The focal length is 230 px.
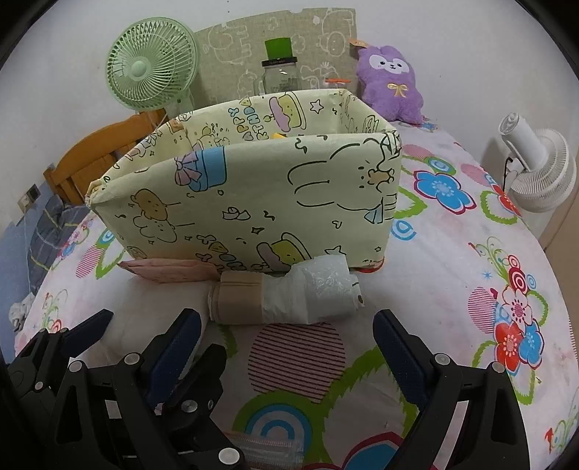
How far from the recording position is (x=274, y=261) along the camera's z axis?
145 mm

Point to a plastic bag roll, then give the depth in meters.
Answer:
(288,296), 0.127 meters

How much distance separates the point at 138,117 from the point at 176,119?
0.501 m

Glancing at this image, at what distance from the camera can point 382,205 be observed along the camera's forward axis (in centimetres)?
11.2

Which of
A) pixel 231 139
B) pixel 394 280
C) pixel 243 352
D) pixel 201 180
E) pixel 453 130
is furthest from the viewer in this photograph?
pixel 453 130

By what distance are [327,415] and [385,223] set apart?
0.367 feet

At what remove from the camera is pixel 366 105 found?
131mm

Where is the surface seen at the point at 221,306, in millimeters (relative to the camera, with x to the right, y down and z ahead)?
(-39, 41, 123)

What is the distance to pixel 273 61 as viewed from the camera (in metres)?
0.337

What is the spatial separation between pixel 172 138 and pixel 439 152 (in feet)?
1.205

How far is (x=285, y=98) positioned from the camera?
0.198 m

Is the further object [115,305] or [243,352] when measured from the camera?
[115,305]

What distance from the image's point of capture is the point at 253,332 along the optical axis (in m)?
0.133

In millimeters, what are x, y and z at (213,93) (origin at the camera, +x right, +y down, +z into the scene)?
(-207, -395, 509)

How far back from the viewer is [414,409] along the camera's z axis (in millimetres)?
82

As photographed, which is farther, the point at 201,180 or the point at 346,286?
the point at 346,286

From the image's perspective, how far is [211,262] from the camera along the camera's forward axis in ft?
0.487

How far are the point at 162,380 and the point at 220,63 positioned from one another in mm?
650
